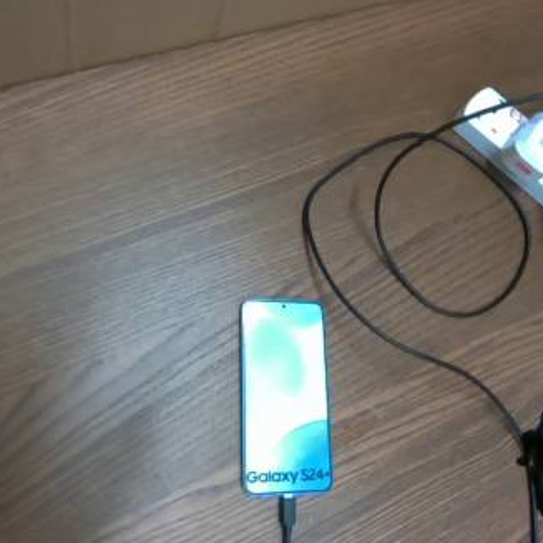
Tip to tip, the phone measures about 156 mm.
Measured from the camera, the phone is 444 mm away.
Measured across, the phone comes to 74 mm.
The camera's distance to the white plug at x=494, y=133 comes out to 567 mm.
